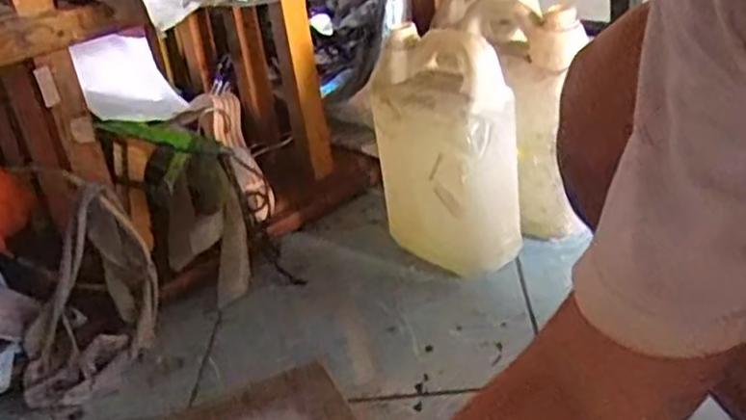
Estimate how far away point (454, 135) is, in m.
0.931
